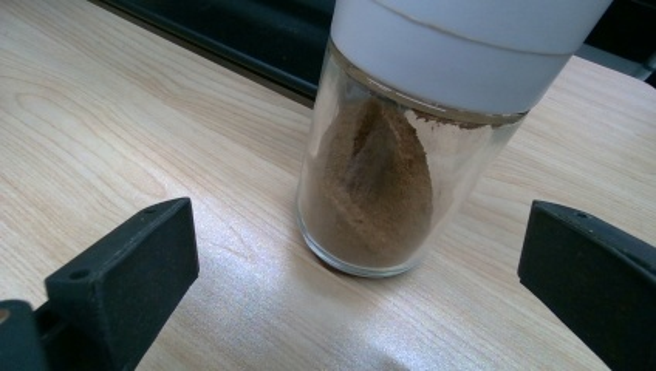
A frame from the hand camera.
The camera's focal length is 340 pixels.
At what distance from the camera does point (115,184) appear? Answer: It's 14.3 centimeters away.
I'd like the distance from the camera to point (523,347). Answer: 12.9 centimeters, roughly.
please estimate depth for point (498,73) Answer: It's 6.8 centimeters away.
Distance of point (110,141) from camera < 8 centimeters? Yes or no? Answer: no
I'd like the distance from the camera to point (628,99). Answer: It's roughly 34.3 centimeters from the lens.
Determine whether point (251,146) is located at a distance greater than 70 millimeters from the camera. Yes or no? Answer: yes
